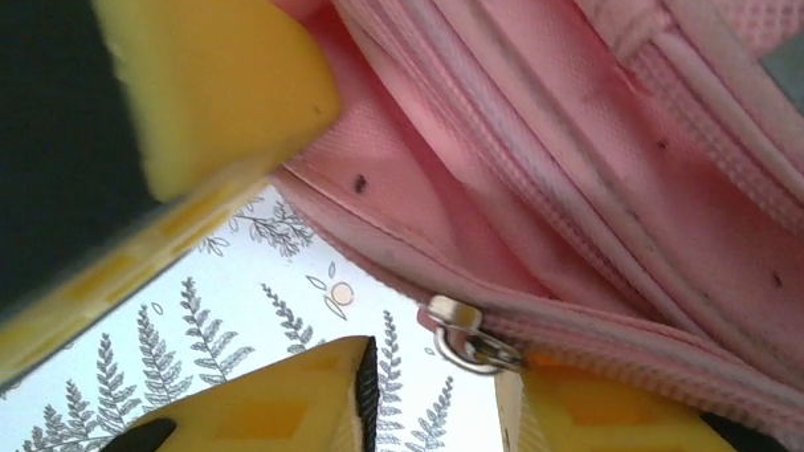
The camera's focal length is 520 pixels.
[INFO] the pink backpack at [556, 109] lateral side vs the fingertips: right
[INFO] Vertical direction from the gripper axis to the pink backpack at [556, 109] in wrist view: up
